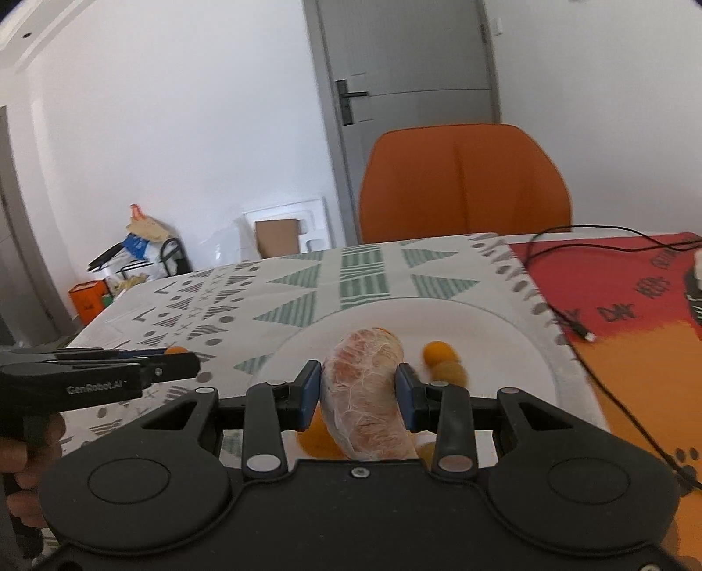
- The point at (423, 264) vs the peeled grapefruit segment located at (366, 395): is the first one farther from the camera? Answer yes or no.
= Yes
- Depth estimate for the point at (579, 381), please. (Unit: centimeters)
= 19.6
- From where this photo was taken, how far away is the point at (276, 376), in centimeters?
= 23.9
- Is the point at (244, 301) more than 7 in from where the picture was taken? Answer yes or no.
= Yes
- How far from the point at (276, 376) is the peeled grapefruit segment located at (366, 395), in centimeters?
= 14.1
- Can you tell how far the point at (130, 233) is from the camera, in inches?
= 63.8
